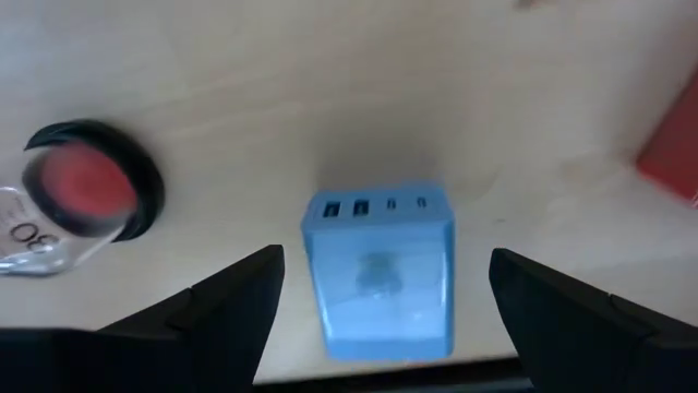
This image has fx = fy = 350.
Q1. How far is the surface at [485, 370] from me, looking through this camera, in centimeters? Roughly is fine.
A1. I'd estimate 16 cm.

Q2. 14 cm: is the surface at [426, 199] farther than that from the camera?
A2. No.

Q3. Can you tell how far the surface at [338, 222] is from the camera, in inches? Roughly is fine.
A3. Looks like 4 in.

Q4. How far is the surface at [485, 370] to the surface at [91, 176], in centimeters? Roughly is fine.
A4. I get 18 cm.

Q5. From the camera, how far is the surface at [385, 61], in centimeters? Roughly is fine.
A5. I'd say 10 cm.

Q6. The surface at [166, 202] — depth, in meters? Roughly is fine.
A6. It's roughly 0.13 m from the lens.

